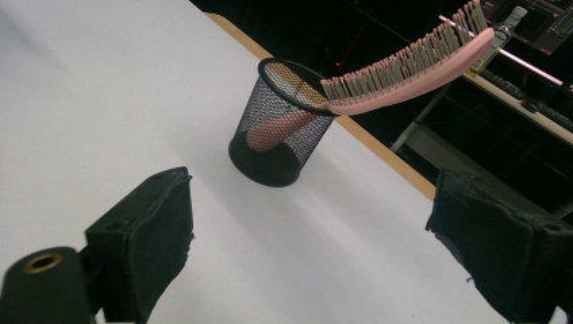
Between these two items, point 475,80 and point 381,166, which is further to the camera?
point 475,80

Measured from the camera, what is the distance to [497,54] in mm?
1315

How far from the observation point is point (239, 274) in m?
0.213

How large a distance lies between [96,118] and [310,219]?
0.719 feet

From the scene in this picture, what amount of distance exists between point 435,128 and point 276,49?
0.973 metres

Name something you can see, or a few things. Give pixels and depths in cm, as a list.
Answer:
- cup [281,132]: 25.8 cm

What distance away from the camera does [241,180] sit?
28.6cm

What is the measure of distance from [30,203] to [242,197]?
15.0 centimetres

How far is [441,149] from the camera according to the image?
161.4 centimetres

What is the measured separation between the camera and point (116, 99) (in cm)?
29.6

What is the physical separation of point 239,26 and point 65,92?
4.382 ft

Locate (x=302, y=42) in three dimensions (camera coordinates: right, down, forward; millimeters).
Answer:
(87, -623, 1513)

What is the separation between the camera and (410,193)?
0.406 m

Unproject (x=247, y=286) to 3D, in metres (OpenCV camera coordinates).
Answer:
(-0.027, 0.089, 0.209)

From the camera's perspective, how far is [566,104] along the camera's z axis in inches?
49.60

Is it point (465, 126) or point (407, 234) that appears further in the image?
point (465, 126)

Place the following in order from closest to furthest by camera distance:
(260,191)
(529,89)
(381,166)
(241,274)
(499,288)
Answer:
(499,288) → (241,274) → (260,191) → (381,166) → (529,89)

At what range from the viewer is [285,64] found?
0.293m
